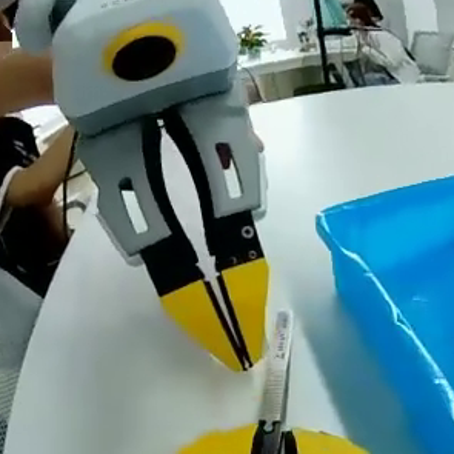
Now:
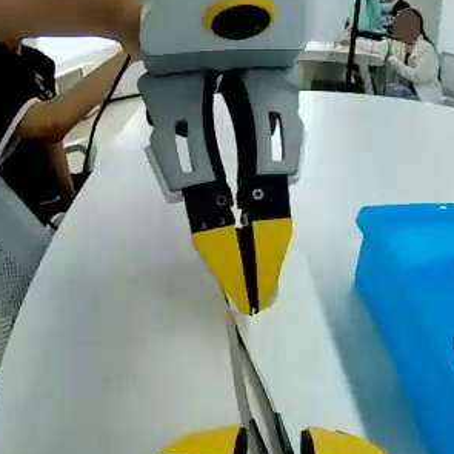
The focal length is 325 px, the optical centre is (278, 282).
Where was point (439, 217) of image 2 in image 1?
[419, 198]
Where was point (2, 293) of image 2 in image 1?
[6, 363]
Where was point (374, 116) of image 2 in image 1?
[353, 110]
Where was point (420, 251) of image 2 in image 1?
[406, 243]
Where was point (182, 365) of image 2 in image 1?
[165, 414]
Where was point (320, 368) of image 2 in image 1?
[306, 398]
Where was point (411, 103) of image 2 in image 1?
[389, 89]
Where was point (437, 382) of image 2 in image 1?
[430, 400]
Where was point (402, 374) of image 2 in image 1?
[399, 390]
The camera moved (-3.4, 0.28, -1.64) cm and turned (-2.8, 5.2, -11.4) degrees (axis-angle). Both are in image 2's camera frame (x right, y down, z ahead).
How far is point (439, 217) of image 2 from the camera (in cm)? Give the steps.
In image 1: (419, 198)
Lens distortion: too large to triangulate
Estimated depth ≈ 19.9 cm
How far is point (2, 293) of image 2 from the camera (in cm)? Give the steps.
In image 1: (6, 363)
Lens distortion: too large to triangulate
Estimated depth ≈ 20.7 cm
